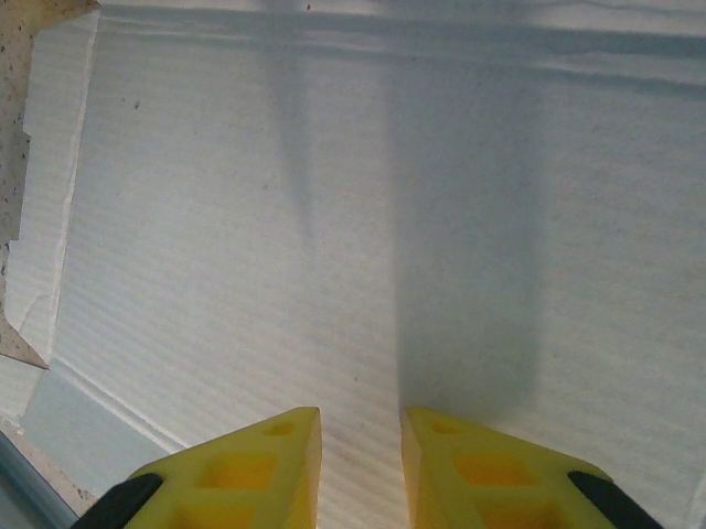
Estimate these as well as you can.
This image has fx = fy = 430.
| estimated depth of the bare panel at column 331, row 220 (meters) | 0.106 |
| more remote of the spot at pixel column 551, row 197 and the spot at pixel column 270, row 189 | spot at pixel column 270, row 189 |
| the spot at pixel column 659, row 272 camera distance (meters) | 0.076 |
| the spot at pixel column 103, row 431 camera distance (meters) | 0.153 |
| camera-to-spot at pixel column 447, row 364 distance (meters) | 0.095 |
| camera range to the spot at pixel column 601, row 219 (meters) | 0.080 |
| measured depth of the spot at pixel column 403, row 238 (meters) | 0.098 |
